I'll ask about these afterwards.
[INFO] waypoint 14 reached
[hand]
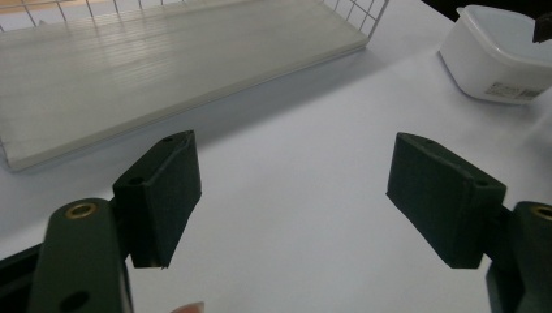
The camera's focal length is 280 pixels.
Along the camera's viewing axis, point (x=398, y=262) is 22 cm out.
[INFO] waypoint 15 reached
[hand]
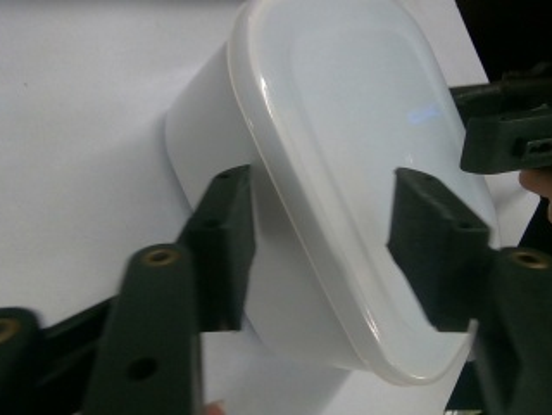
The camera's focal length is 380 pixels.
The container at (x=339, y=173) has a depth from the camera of 11 cm.
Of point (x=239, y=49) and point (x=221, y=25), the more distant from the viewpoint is point (x=221, y=25).
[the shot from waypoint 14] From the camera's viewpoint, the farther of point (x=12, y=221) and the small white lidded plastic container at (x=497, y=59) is the small white lidded plastic container at (x=497, y=59).
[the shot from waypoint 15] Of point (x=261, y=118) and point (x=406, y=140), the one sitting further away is point (x=406, y=140).
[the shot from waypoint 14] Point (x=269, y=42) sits 32 cm from the camera.
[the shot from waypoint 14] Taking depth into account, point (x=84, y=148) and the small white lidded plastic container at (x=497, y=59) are 42 cm apart.
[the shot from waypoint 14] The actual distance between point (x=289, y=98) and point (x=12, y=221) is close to 24 cm.
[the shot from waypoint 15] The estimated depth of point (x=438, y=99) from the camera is 16 cm.
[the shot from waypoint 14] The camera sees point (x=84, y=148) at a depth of 22 cm.
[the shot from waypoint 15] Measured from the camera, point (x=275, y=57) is 10 cm away.
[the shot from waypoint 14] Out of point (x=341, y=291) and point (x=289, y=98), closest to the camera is point (x=341, y=291).
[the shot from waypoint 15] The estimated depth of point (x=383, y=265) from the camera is 10 cm.
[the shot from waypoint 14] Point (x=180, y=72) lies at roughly 27 cm from the camera.
